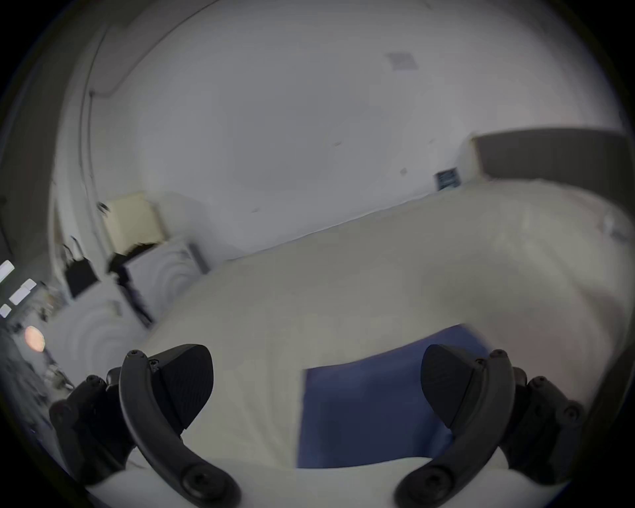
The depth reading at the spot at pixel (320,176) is 109 centimeters.
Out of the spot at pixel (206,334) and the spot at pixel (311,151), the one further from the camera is the spot at pixel (311,151).
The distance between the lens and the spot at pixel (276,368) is 29 centimeters.
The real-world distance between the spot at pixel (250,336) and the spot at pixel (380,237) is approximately 55 centimeters.
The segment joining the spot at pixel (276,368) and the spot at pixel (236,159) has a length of 126 centimeters.
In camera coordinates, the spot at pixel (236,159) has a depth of 109 centimeters.
